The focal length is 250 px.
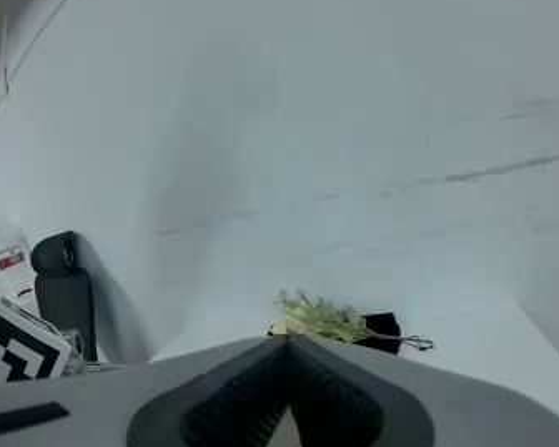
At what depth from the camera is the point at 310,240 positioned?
55.7cm

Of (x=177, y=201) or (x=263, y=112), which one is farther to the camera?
(x=177, y=201)

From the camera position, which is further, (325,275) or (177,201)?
(177,201)

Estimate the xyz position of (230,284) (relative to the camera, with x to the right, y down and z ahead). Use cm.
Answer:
(-13.2, 16.5, 66.0)

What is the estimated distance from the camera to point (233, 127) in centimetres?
55.5

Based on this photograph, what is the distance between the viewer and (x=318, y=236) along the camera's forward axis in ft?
1.799

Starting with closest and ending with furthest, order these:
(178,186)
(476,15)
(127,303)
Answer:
(476,15)
(178,186)
(127,303)

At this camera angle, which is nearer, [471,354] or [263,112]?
[471,354]

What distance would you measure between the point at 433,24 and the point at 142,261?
0.998 meters

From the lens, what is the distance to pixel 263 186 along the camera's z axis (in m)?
0.565

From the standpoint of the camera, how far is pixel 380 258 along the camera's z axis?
513 mm

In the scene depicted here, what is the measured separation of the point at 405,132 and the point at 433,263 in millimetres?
278

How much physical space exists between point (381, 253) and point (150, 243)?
0.655 metres

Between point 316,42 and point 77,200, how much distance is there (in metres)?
0.999

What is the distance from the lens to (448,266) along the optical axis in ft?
1.528

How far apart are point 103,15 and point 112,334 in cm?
127.6

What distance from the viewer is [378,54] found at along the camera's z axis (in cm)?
41.6

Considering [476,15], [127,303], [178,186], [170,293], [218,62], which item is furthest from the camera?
[127,303]

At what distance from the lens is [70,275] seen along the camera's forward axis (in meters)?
0.831

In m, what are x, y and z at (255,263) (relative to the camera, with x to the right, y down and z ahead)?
(-0.060, 0.099, 0.618)

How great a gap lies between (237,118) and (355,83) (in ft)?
0.889

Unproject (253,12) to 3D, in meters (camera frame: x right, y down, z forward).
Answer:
(-0.063, -0.486, 0.472)

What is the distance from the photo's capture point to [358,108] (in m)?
0.457
